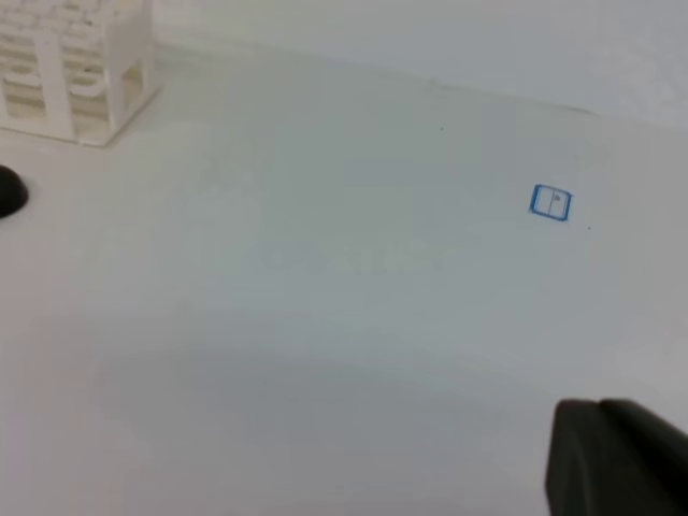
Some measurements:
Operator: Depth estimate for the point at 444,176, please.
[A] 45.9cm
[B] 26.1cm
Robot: [A]
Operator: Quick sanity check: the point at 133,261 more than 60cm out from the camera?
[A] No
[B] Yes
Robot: [A]
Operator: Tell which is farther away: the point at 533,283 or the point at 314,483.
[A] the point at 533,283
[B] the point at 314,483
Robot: [A]
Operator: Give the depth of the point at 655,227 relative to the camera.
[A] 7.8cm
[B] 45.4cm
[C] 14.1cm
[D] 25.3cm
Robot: [B]
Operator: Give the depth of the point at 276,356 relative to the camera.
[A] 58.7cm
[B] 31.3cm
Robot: [B]
